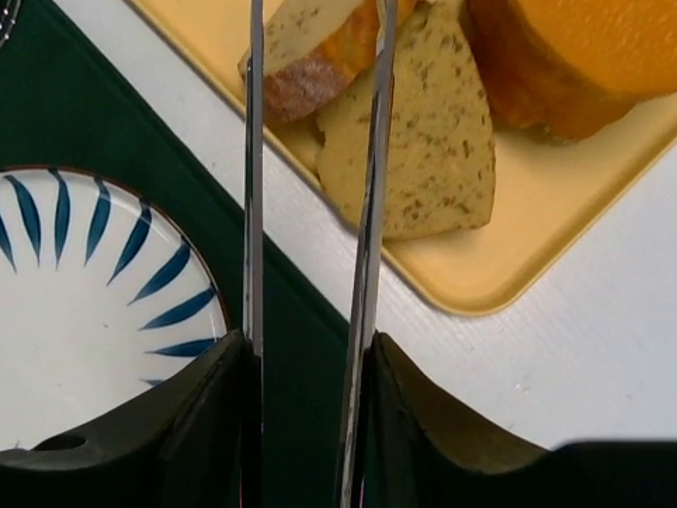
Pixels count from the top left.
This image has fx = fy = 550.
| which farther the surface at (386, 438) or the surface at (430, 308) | surface at (430, 308) |
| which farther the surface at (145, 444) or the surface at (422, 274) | surface at (422, 274) |
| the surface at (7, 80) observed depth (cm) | 29.1 |
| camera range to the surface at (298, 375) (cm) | 27.9 |
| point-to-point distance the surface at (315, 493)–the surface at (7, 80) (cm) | 27.1 |
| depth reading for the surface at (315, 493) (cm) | 28.0 |
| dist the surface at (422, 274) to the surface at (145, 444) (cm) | 23.7 |
